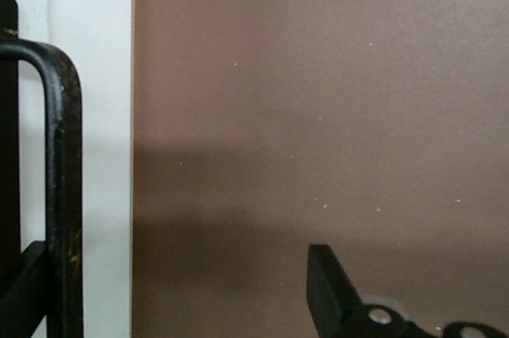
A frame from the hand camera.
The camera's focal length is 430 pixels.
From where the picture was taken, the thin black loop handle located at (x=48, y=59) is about 5 in away.
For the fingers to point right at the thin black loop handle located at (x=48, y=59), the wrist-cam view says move up.
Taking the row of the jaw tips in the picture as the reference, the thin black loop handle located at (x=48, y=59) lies above it.
